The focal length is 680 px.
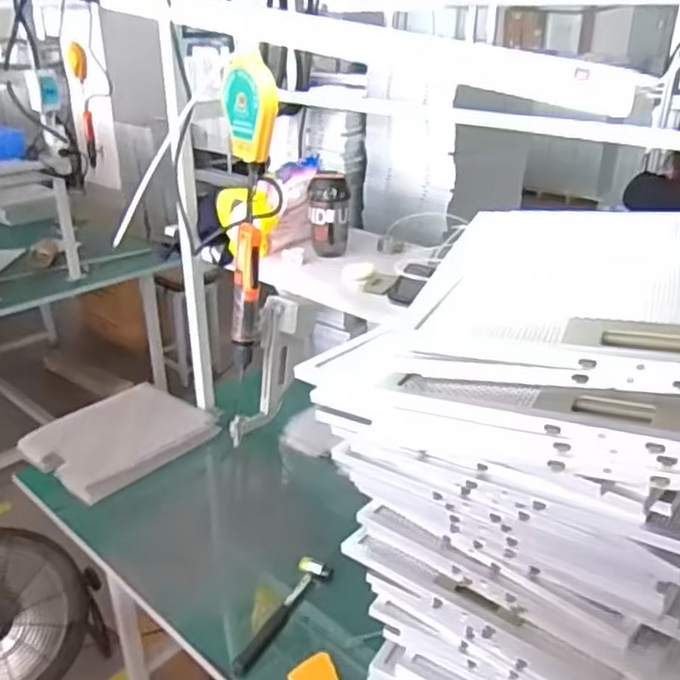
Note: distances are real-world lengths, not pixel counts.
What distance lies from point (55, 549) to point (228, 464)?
1.640ft

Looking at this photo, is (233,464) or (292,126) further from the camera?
(233,464)

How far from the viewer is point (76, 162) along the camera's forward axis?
224.2cm

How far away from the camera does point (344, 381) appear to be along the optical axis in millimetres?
574

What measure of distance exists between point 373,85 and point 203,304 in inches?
24.00

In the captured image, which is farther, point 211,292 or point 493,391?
point 211,292

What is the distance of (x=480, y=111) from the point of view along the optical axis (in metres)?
1.404

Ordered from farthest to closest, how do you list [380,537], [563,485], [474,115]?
1. [474,115]
2. [380,537]
3. [563,485]

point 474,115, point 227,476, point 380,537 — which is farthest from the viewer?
point 227,476

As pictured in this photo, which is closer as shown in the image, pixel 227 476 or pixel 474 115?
pixel 474 115

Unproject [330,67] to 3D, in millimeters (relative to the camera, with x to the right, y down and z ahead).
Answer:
(-20, -584, 1455)

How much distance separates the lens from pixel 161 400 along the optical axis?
159.7 centimetres

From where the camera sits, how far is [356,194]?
1.641 metres

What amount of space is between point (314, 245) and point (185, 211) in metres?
0.283

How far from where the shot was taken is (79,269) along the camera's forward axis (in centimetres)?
242.0

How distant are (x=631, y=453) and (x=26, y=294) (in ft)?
8.100

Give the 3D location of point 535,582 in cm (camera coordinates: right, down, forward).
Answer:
(15.7, 19.5, 54.0)

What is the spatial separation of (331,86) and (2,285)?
1589 millimetres

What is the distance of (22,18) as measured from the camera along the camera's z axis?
1976 mm

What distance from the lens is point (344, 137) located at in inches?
60.80

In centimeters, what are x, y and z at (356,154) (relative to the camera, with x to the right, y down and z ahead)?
(3.8, -43.2, 158.0)

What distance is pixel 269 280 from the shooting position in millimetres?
1203

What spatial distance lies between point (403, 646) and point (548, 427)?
0.421 m
